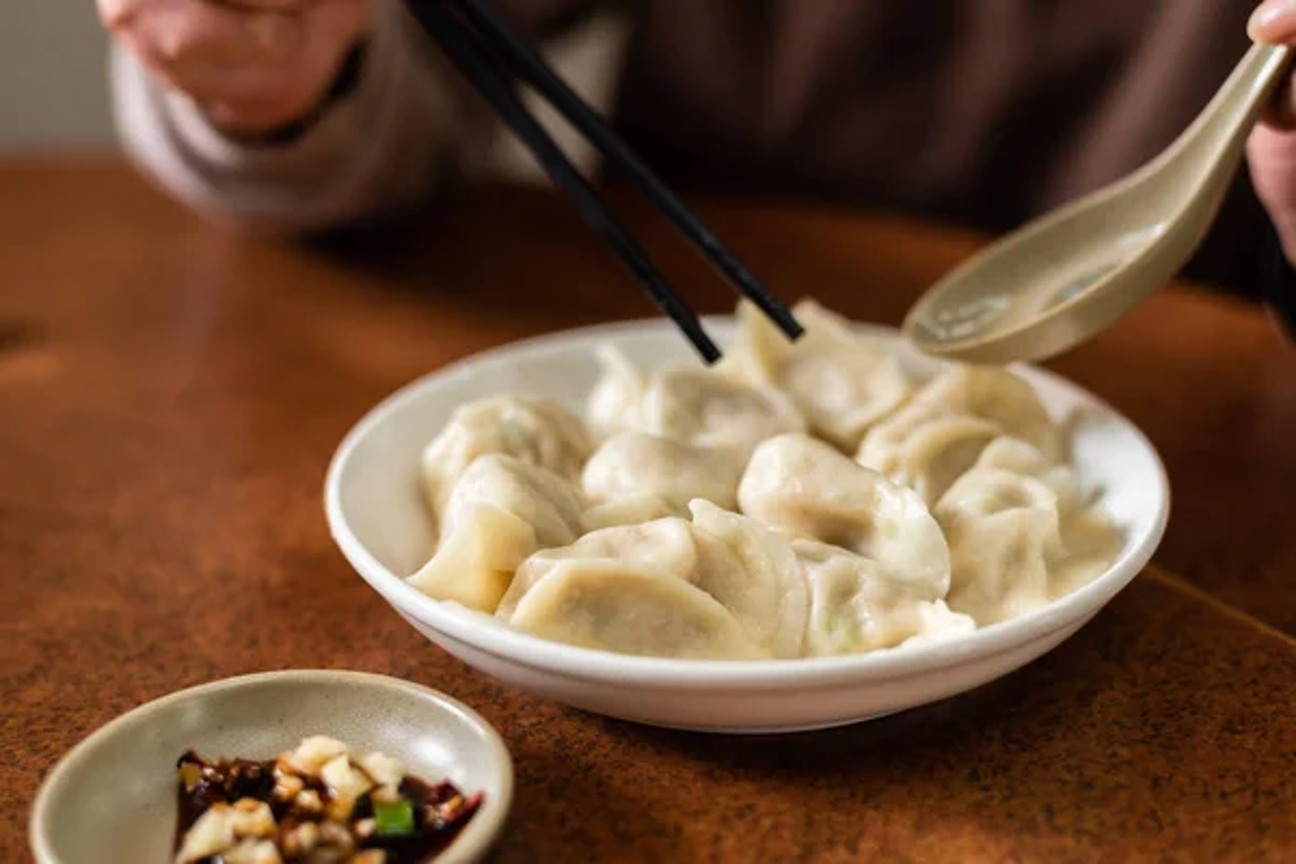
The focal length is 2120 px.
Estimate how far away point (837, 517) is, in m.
0.550
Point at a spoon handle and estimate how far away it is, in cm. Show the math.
Location: (1227, 117)
Opposite edges: (1191, 167), (1281, 46)
Apparent size = √((1281 − 1191)² + (167 − 46)²) = 151 px
Physical size ≈ 4.2 cm
Distance = focal length × physical size / apparent size = 2120 × 4.2 / 151 = 59.0 cm
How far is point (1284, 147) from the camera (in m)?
0.610
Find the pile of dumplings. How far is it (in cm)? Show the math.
Location: (759, 502)
Opposite edges: (435, 515), (1083, 495)
Apparent size = √((1083 − 435)² + (515 − 495)²) = 648 px
Physical size ≈ 16.9 cm
Distance = focal length × physical size / apparent size = 2120 × 16.9 / 648 = 55.3 cm
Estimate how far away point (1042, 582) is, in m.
0.535
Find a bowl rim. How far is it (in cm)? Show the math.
Location: (700, 666)
Opposite edges: (338, 543), (1122, 588)
Apparent size = √((1122 − 338)² + (588 − 543)²) = 785 px
Physical size ≈ 17.6 cm
Distance = focal length × physical size / apparent size = 2120 × 17.6 / 785 = 47.5 cm
